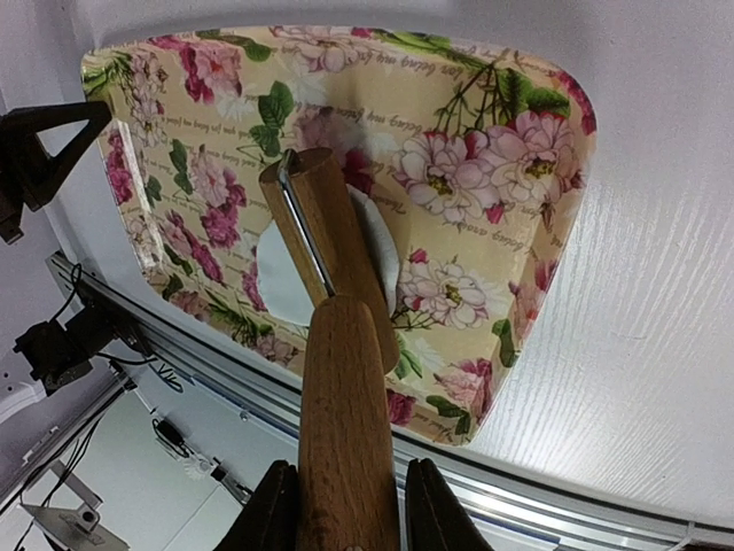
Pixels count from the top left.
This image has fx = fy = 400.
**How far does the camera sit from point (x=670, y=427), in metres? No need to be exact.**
0.15

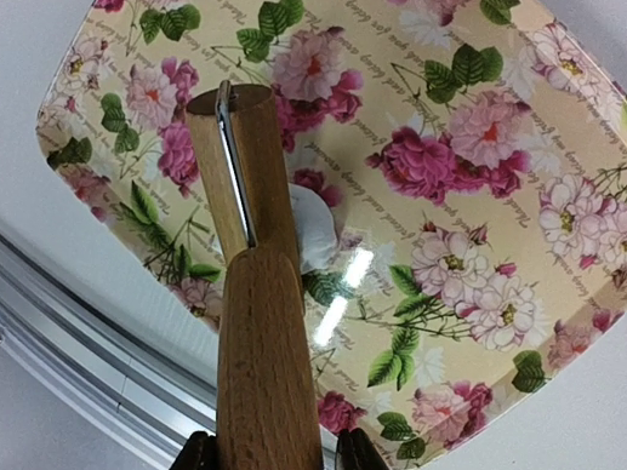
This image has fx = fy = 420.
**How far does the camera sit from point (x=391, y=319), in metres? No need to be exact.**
0.19

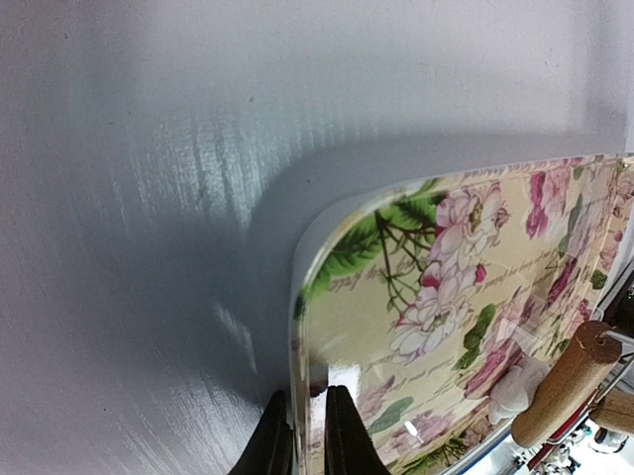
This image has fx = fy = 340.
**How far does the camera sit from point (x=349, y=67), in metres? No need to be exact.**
0.06

